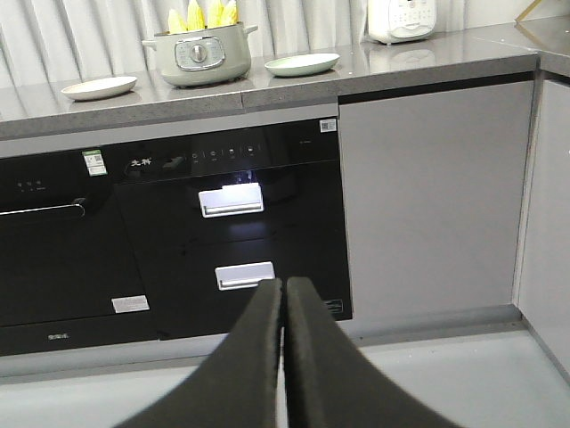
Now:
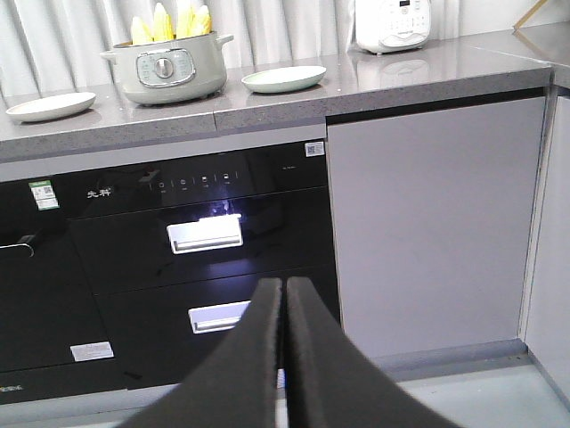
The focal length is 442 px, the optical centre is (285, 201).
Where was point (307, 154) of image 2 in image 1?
[321, 130]
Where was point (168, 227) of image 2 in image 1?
[200, 193]
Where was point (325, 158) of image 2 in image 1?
[337, 133]
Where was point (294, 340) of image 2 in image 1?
on the gripper
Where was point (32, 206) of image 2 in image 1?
[84, 172]
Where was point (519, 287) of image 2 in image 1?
[513, 256]
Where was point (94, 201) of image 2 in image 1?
[136, 169]
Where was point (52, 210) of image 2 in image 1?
[101, 176]
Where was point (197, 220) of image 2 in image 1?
[223, 188]
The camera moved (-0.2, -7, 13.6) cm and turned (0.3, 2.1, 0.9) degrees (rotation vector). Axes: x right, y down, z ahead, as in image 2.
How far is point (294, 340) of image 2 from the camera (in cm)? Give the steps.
Same point in image 1: it moves with the camera, so can't triangulate
Estimated depth ≈ 9.3 cm
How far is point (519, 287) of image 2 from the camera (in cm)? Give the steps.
Same point in image 1: (513, 256)
Lens distortion: small
Corrected for the turn = (513, 256) rotated by (-0.3, -2.1, -0.9) degrees = (494, 254)
Shift in y = 254 − 287 = -33 px
Pixels from centre = 254 − 201 = 53 px
Depth = (focal length × move down − pixels from centre × move ahead) ÷ shift = (442 × (-7) − 53 × 13.6) ÷ (-33) = (-3094 − 720.8) ÷ (-33) = -3814.8 ÷ (-33) = 115.6 cm
